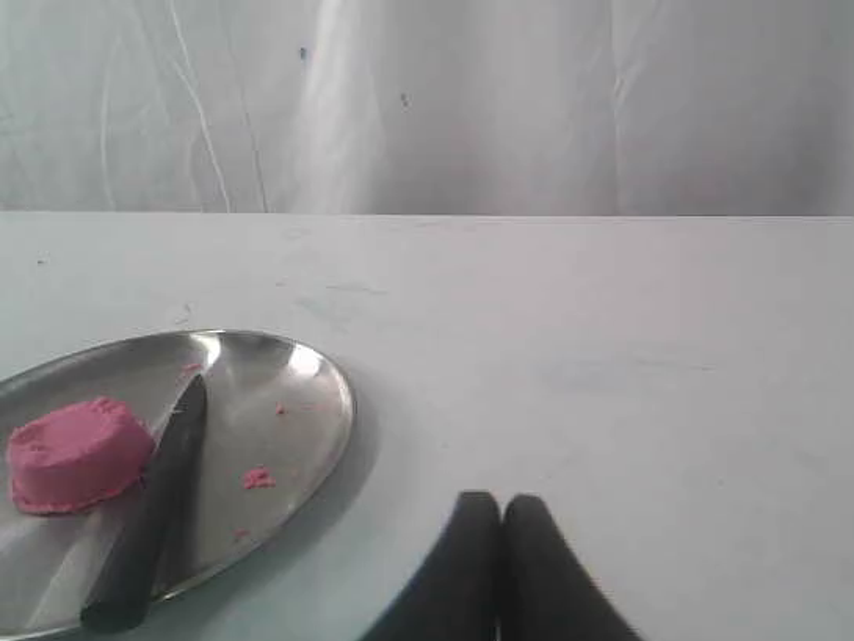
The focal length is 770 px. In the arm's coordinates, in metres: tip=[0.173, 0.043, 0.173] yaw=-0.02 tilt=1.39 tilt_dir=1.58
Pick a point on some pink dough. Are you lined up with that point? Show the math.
Pink dough: pixel (79, 453)
Going straight down, the gripper lands: below the image
Error right in the image ≈ -0.238 m
Error up in the image ≈ 0.236 m
Image right, in the arm's axes = (cos(yaw), sin(yaw)) = (cos(-0.02), sin(-0.02)) = (1.000, -0.020)
Image up, in the arm's axes = (-sin(yaw), cos(yaw)) = (0.020, 1.000)
Move = error right × image right + error up × image up = -0.238 × (1.000, -0.020) + 0.236 × (0.020, 1.000) = (-0.233, 0.241) m
New position = tip + move = (0.173, 0.043) + (-0.233, 0.241) = (-0.060, 0.284) m
Distance to move = √((-0.233)² + 0.241²) = 0.335 m
Lined up (within 0.02 m)? 0.335 ≥ 0.02, so no
